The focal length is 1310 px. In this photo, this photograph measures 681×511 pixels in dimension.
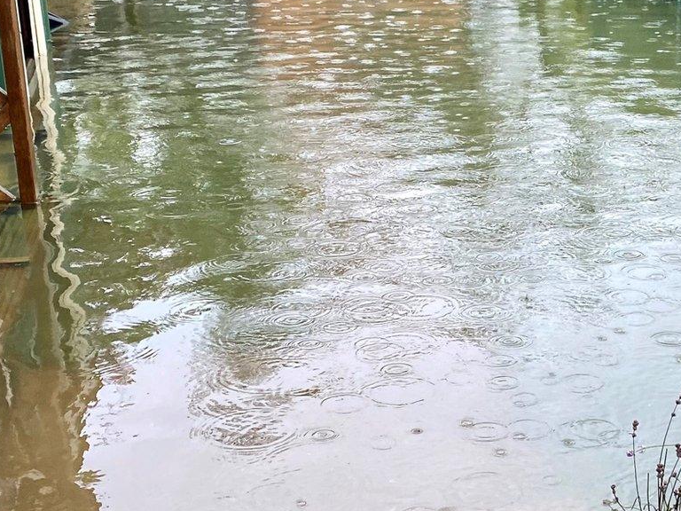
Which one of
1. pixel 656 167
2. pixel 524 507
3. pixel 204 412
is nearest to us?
pixel 524 507

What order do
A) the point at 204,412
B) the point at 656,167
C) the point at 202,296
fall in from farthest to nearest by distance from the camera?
the point at 656,167 > the point at 202,296 > the point at 204,412

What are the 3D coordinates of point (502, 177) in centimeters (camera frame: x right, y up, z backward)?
(72, 34, -581)

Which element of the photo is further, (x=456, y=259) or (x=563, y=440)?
(x=456, y=259)

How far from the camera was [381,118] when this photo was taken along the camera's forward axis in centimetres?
699

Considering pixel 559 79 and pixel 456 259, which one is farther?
pixel 559 79

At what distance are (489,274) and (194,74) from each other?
410cm

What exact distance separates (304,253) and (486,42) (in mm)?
4606

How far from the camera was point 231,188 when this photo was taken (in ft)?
19.0

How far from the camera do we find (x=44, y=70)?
8.30m

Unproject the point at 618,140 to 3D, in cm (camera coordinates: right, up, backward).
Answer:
(136, 56, -636)

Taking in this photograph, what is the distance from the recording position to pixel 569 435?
346 centimetres

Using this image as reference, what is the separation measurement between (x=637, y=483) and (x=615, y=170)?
3.02 m

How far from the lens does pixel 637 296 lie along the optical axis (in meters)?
4.33

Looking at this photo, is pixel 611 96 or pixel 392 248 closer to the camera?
pixel 392 248

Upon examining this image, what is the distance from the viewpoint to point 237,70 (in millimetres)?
8346

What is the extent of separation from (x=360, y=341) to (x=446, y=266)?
0.71 metres

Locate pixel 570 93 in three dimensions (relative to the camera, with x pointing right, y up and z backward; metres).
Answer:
(1.32, 0.93, -7.46)

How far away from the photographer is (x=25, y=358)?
13.6 ft

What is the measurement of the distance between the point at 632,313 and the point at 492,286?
1.75ft

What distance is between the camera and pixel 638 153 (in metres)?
6.10

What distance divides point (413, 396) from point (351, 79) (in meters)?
4.46

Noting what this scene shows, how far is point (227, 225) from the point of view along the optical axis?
209 inches
